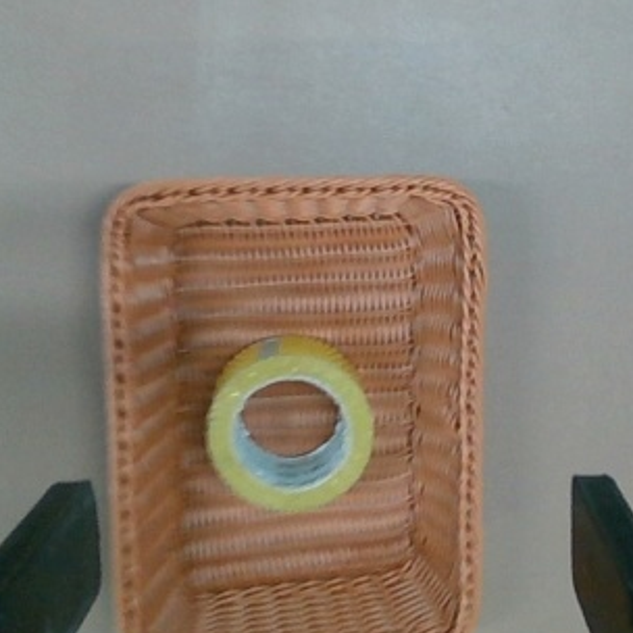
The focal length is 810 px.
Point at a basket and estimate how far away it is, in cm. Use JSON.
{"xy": [238, 590], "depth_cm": 59.6}
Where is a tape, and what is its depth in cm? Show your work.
Position in the image: (273, 482)
Opposite edges: (290, 336), (290, 511)
Size in pixels = 511 - 336 = 175 px
Physical size: about 11.8 cm
Depth = focal length * physical size / size in pixels = 810 * 11.8 / 175 = 54.6 cm
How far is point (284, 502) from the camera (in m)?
0.548
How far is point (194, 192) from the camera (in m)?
0.515
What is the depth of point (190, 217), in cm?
55.1
